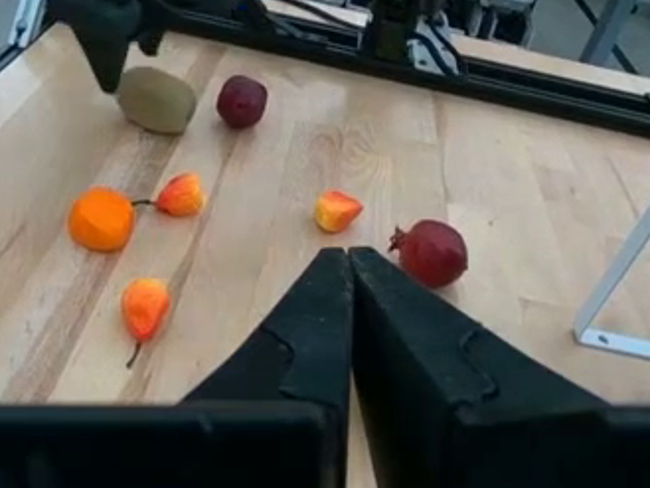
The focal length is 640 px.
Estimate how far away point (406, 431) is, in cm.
6.9
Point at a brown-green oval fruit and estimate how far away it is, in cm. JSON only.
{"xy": [153, 93], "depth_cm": 53.8}
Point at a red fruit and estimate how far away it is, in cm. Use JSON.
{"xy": [429, 247], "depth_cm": 44.1}
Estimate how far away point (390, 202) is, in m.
0.54
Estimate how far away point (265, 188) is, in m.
0.52
